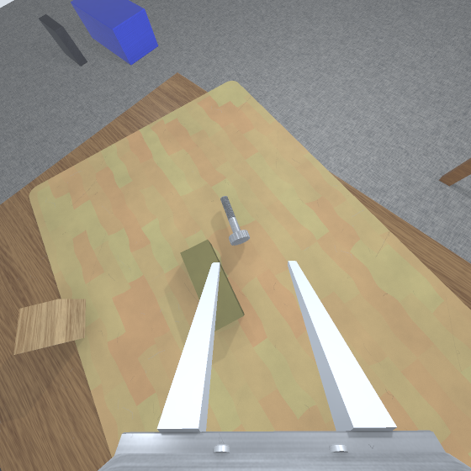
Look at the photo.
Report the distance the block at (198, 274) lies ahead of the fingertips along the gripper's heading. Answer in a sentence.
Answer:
Counting only the direction the gripper points, the block at (198, 274) is ahead of the jaw tips by 0.071 metres.
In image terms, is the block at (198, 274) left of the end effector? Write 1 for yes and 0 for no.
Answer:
1
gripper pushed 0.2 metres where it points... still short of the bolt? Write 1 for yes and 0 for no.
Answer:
0
